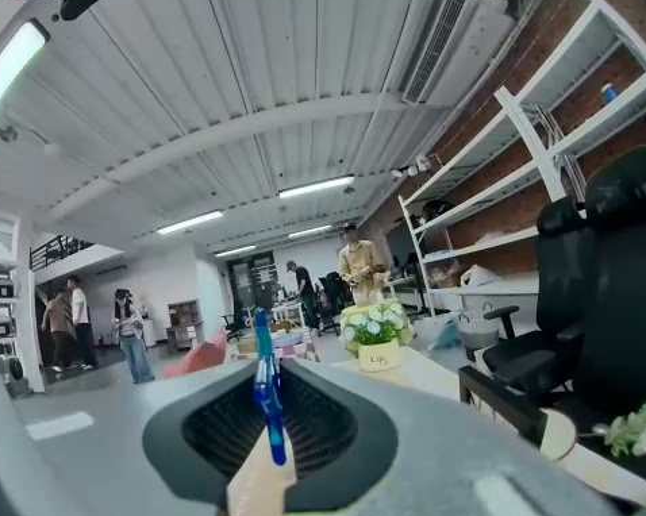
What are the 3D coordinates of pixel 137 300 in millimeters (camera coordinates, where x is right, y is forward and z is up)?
(-4649, 3766, -1114)

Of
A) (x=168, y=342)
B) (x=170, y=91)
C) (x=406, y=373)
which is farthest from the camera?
(x=168, y=342)

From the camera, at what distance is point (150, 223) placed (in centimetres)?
307.1

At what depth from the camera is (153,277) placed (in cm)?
393.5

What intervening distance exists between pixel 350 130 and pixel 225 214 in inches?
108.61

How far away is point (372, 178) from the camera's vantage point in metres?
4.139

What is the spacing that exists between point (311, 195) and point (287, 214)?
2.852 ft

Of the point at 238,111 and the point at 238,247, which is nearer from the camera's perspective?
the point at 238,111

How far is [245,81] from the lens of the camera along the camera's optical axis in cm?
140.2

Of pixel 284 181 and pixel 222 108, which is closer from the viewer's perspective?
pixel 222 108

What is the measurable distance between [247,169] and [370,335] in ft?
9.572

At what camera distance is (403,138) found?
9.814 ft

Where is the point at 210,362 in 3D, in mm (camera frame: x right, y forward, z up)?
(-672, 1042, -659)

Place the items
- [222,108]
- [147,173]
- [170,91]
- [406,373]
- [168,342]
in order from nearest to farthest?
[406,373] < [170,91] < [222,108] < [147,173] < [168,342]

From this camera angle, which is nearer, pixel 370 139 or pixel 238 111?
pixel 238 111

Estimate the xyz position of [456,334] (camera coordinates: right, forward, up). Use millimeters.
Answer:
(1441, 1994, -790)

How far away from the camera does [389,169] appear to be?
3982 mm

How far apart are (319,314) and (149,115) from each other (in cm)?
425.7

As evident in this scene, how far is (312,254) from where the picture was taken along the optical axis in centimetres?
498.2

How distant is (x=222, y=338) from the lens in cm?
129.4

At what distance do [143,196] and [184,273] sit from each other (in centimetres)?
234.1

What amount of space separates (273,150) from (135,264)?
4.644 meters

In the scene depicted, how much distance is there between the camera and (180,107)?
135.1 centimetres
